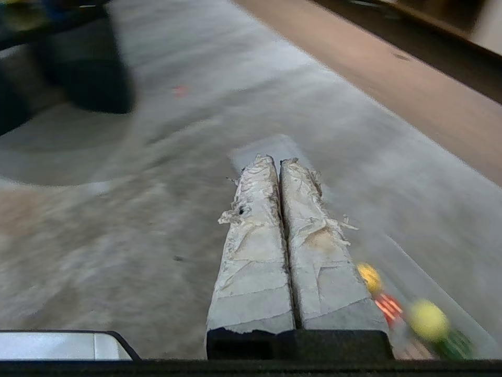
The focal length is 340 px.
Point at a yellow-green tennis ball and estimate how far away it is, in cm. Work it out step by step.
Position in the image: (426, 318)
Opposite edges: (416, 334), (440, 309)
Apparent size = sqrt((440 - 416)^2 + (334 - 309)^2) = 35 px
Real size ≈ 6.3 cm
Depth = focal length * real size / apparent size = 340 * 6.3 / 35 = 61.2 cm
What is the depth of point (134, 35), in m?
1.49
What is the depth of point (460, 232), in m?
0.79
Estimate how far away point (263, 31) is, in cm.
144.0
